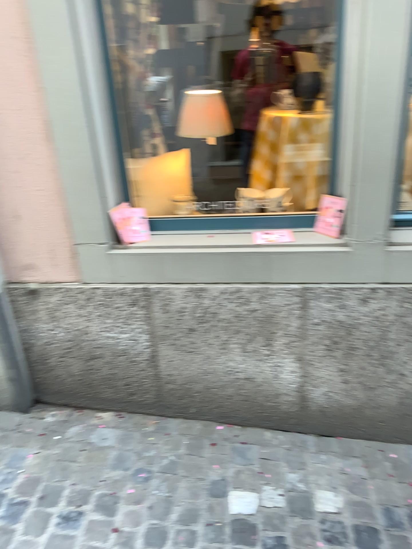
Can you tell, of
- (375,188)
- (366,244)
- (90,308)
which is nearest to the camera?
(375,188)

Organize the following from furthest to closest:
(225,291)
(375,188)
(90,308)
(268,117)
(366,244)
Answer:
(268,117) → (90,308) → (225,291) → (366,244) → (375,188)

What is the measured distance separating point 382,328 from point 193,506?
98cm

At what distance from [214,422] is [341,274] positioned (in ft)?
2.93

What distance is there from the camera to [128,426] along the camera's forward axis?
204 cm

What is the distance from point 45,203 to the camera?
1781 mm

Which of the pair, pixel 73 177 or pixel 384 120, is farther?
pixel 73 177

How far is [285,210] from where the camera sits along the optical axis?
211 centimetres

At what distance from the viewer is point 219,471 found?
5.99ft

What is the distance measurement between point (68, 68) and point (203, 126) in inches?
21.2

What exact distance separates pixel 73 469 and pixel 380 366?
4.27 feet

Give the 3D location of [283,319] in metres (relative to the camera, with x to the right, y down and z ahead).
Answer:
(0.31, 0.20, 1.82)

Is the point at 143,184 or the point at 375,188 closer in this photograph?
the point at 375,188

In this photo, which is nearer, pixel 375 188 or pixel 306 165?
pixel 375 188

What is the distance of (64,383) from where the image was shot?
211cm

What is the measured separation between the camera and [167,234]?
1887 millimetres

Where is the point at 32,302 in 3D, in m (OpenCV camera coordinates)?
(-0.74, 0.15, 1.96)

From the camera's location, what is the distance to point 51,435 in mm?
1979

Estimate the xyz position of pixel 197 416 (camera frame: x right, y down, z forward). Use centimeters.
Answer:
(-4, 67, 207)

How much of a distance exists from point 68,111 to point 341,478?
68.4 inches

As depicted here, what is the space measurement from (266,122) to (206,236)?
661 mm

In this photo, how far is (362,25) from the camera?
1408 millimetres

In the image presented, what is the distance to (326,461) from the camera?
188cm
